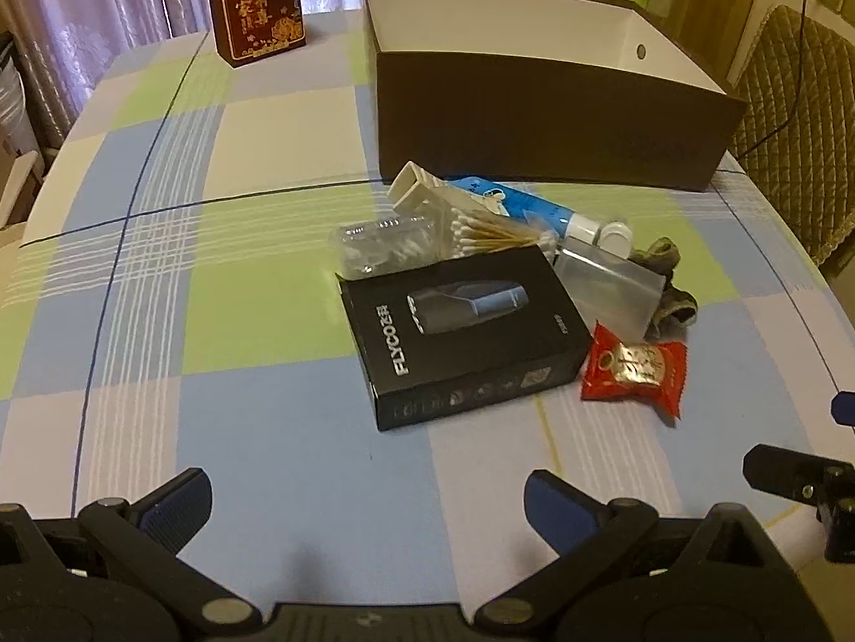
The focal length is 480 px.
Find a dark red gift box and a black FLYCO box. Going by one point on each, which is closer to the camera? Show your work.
Dark red gift box: pixel (260, 7), depth ≈ 45.7 cm
Black FLYCO box: pixel (462, 331), depth ≈ 25.3 cm
Depths: 25.3 < 45.7
Closer: black FLYCO box
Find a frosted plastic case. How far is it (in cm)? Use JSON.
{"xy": [610, 286], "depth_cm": 28.6}
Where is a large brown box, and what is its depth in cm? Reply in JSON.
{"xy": [552, 132], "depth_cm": 35.7}
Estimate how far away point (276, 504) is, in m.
0.25
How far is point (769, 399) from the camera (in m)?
0.27
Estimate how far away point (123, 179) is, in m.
0.40
